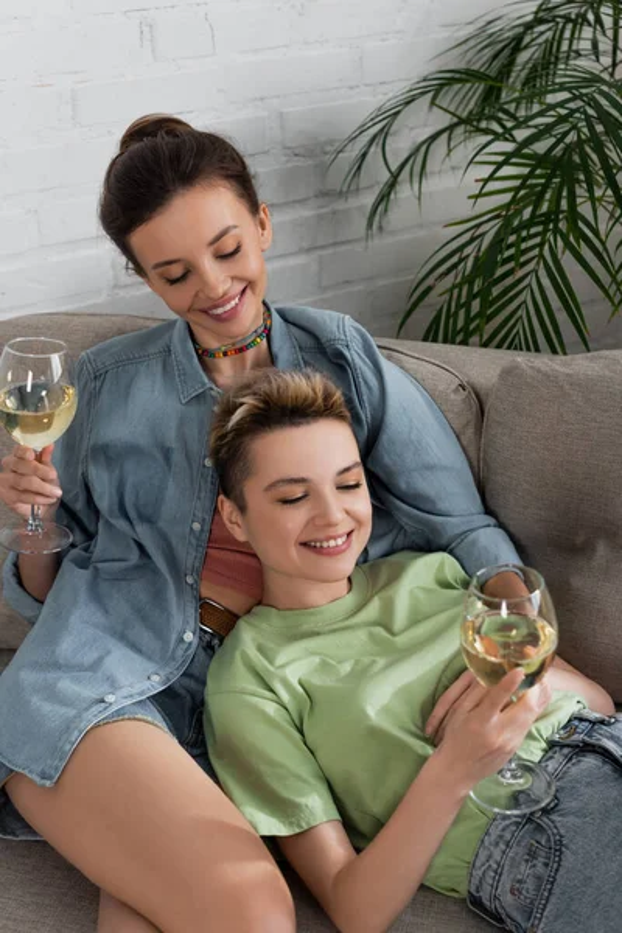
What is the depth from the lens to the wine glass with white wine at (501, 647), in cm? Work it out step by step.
Opposite edges: (508, 565), (508, 816)
Physical size across the view ≈ 25.6 cm
Size in the image = 816 - 565 = 251 px
Focal length ≈ 1370 px
Depth = focal length * physical size / size in the image = 1370 * 25.6 / 251 = 139.7 cm
